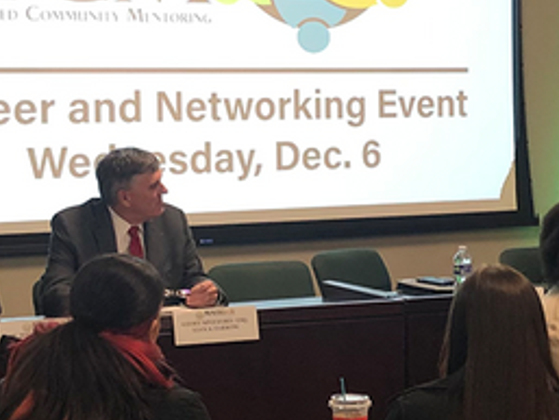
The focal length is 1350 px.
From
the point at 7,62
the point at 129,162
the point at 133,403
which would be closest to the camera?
the point at 133,403

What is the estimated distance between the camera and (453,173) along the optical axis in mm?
7534

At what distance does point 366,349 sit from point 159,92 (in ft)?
8.58

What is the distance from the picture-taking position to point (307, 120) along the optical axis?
7.14 m

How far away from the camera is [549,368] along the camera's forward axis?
8.16 ft

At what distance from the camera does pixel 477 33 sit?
7569 mm

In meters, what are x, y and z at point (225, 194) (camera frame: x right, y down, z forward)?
(-0.28, -0.08, 6.99)

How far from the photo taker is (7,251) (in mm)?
6594

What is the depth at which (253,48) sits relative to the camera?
7.01 metres

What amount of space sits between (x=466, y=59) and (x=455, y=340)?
17.0 feet

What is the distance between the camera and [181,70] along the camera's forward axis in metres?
6.85

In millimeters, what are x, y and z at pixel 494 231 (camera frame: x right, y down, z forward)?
(1250, 128, 7791)

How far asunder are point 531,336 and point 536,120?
18.2ft

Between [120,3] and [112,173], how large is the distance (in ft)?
7.60

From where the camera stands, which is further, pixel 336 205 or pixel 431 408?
pixel 336 205

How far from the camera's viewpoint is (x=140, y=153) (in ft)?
15.0

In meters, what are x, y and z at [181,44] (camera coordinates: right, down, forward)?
(-0.49, -0.83, 6.84)

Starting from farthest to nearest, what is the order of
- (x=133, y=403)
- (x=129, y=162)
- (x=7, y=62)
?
(x=7, y=62)
(x=129, y=162)
(x=133, y=403)

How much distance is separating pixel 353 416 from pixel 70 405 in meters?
0.97

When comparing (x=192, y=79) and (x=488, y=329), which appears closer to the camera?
(x=488, y=329)

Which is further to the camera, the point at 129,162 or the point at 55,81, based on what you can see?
the point at 55,81

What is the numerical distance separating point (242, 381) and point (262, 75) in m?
2.93

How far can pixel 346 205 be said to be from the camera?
7.27m
